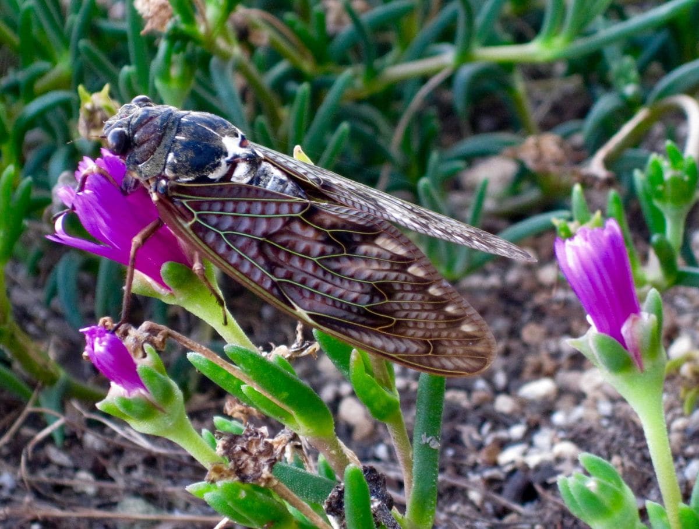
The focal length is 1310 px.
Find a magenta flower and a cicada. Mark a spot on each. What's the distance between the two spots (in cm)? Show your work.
Magenta flower: at (602, 280), depth ≈ 15.2 cm
Cicada: at (307, 239), depth ≈ 17.0 cm
Gap in the image plane ≈ 3.5 cm
Depth gap = 17.0 - 15.2 = 1.8 cm
Straight-line distance = √(gap in the image plane² + depth gap²) = √(3.5² + 1.8²) = 3.9 cm
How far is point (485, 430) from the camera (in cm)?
23.1
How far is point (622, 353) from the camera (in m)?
0.155
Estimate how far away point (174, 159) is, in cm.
17.2
